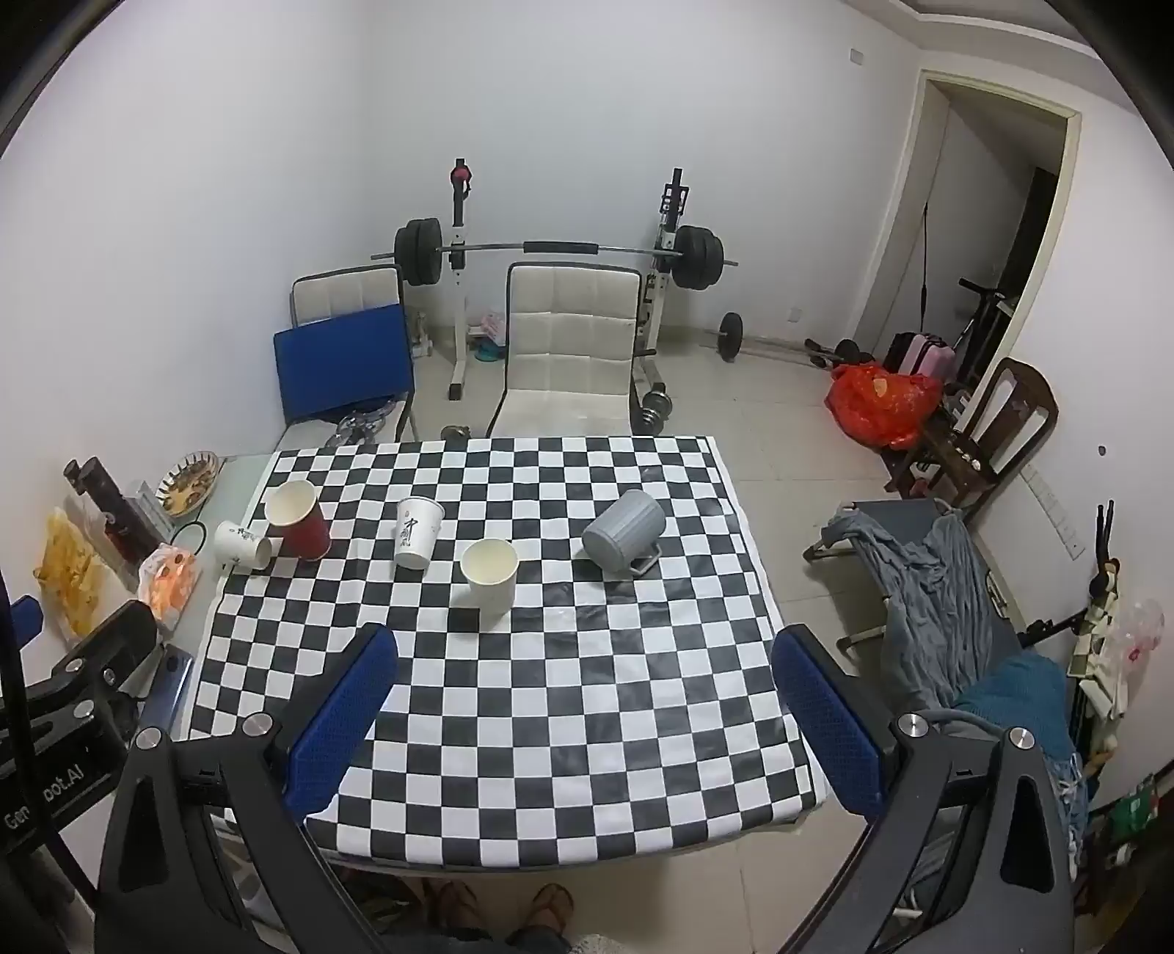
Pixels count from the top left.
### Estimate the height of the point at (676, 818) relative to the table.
~0 mm

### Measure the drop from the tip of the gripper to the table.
~438 mm

